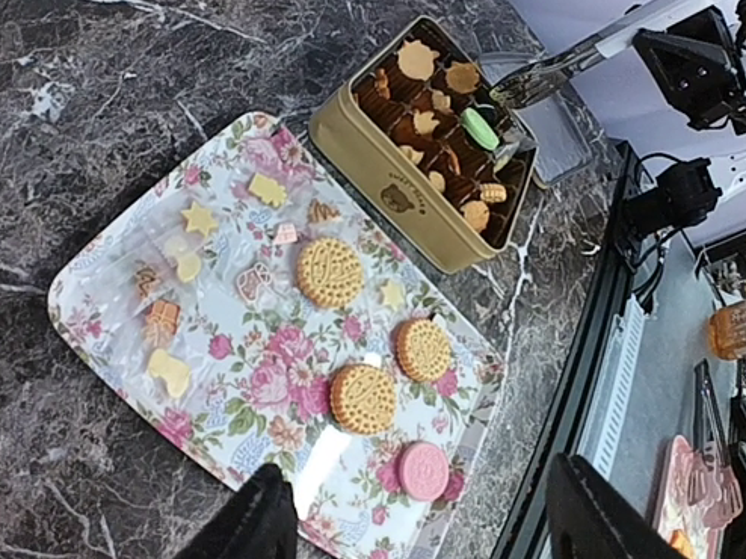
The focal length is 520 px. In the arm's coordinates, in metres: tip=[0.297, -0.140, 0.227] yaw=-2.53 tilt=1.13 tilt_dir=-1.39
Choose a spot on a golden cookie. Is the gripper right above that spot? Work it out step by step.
Golden cookie: at (328, 265)
Spot straight below the gripper: (159, 471)
Offset right in the image ~ 0.088 m
Offset up in the image ~ 0.146 m
Image right, in the arm's axes = (cos(yaw), sin(yaw)) = (cos(-2.53), sin(-2.53)) = (-0.819, -0.574)
Image up, in the arm's axes = (-sin(yaw), cos(yaw)) = (0.574, -0.819)
Move = offset right * image right + offset up * image up = 0.088 * (-0.819, -0.574) + 0.146 * (0.574, -0.819) = (0.012, -0.170) m
Goal = tip + move = (0.297, -0.140) + (0.012, -0.170) = (0.309, -0.310) m
Distance to move = sqrt(0.012**2 + (-0.170)**2) = 0.170 m
Lined up (within 0.02 m)? 0.170 >= 0.02, so no
